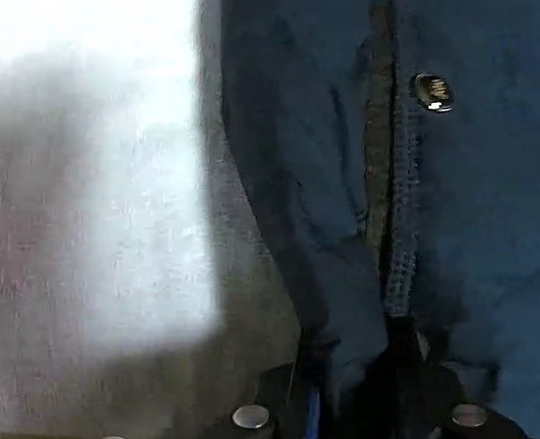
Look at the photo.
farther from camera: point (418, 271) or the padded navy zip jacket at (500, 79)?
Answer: It's the padded navy zip jacket at (500, 79).
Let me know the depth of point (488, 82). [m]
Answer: I'd say 0.160 metres.
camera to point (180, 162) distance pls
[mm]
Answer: 133 millimetres, roughly.
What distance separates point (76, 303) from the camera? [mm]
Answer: Point (76, 303) sits about 117 millimetres away.
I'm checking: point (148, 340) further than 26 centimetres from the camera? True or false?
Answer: false
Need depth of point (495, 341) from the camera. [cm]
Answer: 11.8 centimetres from the camera.
